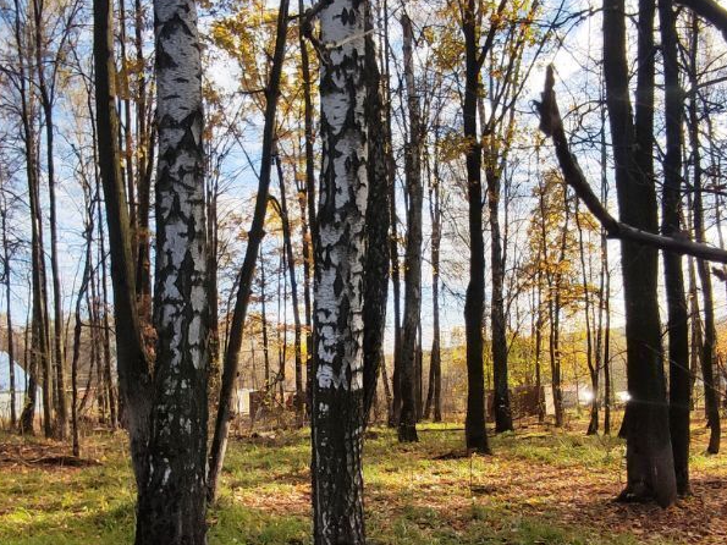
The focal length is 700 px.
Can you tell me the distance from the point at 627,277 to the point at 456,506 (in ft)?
10.0

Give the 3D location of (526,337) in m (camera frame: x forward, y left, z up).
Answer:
(29.53, -6.70, -2.69)

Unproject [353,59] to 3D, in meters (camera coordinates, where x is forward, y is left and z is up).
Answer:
(4.54, 0.07, 1.39)

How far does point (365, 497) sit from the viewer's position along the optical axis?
26.6 feet

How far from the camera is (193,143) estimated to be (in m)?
5.04

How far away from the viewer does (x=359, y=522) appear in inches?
186

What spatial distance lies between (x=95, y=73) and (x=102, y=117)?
37 cm

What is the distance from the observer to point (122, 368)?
547 centimetres

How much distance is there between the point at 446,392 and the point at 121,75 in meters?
27.4

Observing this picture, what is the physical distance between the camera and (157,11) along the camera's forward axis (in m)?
5.03

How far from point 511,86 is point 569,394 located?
1887 centimetres

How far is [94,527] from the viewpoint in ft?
21.7

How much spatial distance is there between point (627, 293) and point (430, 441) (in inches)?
271

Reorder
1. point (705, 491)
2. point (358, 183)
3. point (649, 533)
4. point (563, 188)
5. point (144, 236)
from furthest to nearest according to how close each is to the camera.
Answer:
point (563, 188)
point (144, 236)
point (705, 491)
point (649, 533)
point (358, 183)

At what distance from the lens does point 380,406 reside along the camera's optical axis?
25508mm

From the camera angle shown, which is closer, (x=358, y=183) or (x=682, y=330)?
(x=358, y=183)

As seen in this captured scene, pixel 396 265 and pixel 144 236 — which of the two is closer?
pixel 144 236

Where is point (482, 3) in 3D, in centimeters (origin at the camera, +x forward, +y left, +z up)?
(1137, -191, 438)

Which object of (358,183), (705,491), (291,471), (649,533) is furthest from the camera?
(291,471)

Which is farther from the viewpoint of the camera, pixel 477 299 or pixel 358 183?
pixel 477 299

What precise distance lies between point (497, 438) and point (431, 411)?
9.60 m

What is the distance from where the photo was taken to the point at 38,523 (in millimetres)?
6846

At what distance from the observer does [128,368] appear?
520 centimetres
